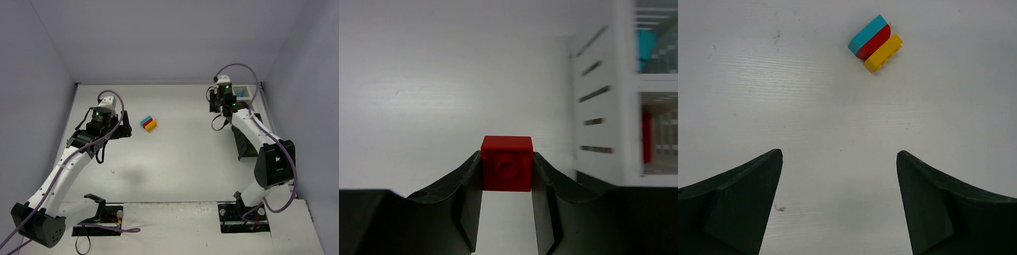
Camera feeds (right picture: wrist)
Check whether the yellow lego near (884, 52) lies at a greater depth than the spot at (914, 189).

Yep

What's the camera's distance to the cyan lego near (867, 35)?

32.2 centimeters

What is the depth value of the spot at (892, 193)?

36.1 centimeters

